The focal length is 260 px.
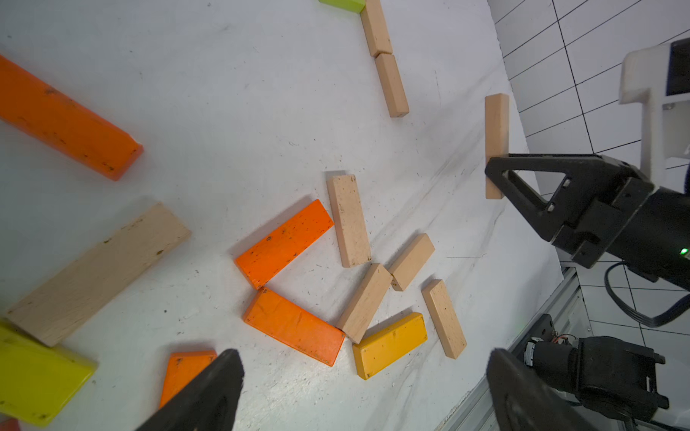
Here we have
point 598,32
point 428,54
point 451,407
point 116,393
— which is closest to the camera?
point 116,393

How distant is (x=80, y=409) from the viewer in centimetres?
16.2

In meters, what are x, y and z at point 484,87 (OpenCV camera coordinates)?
(0.276, -0.236, 0.492)

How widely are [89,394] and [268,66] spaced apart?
272 millimetres

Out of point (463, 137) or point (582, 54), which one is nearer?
point (463, 137)

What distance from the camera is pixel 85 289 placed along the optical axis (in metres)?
0.161

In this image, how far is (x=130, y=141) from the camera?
0.597ft

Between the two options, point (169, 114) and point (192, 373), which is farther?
point (169, 114)

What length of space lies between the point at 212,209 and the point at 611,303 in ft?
2.608

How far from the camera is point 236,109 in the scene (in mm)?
236

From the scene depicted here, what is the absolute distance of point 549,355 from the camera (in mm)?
387

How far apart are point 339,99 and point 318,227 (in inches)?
5.86

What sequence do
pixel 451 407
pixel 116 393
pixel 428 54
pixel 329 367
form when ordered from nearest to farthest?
1. pixel 116 393
2. pixel 329 367
3. pixel 451 407
4. pixel 428 54

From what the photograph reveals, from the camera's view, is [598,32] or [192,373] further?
[598,32]

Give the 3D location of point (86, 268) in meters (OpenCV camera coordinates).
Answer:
(-0.156, 0.030, 0.162)

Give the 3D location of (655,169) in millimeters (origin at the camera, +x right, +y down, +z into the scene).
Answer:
(212, -30, 164)

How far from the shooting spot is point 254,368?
0.698 feet

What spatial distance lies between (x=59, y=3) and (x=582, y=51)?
30.39 inches

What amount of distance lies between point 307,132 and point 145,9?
0.499ft

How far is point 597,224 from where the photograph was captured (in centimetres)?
17.8

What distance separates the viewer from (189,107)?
217 mm

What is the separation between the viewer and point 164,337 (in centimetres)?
18.7

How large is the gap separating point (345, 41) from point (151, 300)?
321 millimetres
